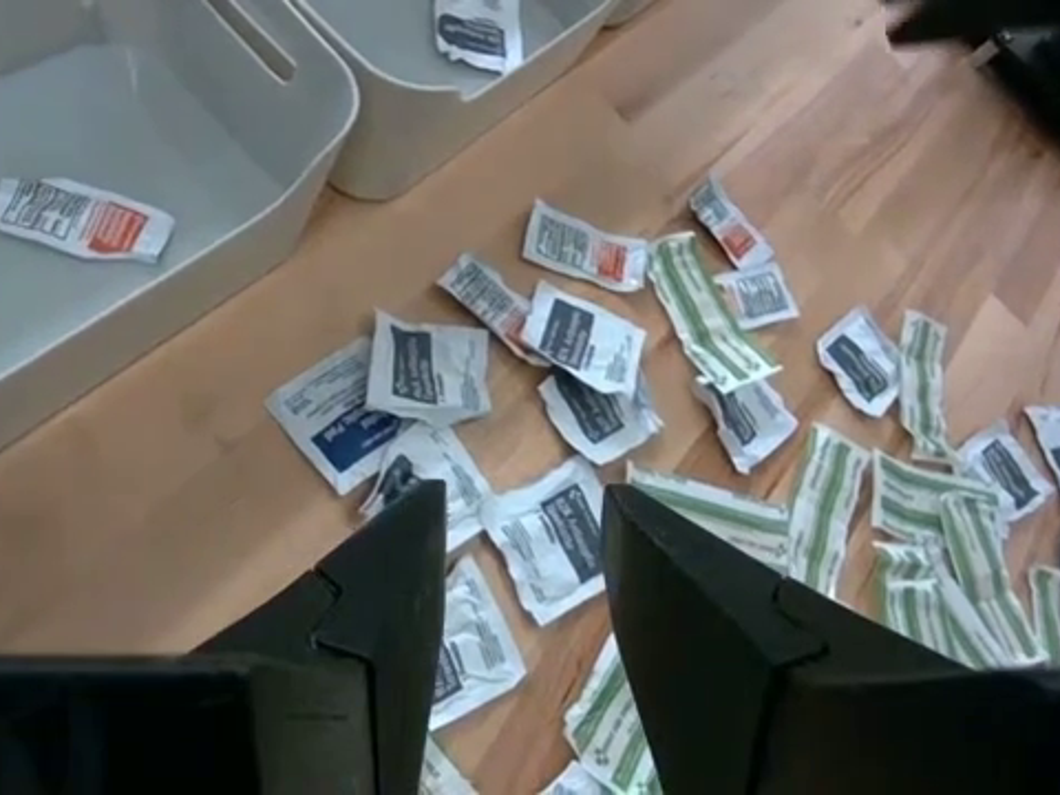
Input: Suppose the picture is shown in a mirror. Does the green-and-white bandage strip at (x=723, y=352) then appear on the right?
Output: no
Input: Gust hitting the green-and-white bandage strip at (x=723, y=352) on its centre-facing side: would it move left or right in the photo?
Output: right
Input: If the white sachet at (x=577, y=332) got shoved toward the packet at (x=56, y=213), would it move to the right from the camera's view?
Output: no
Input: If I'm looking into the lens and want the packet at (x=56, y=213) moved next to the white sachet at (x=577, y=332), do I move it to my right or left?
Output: left
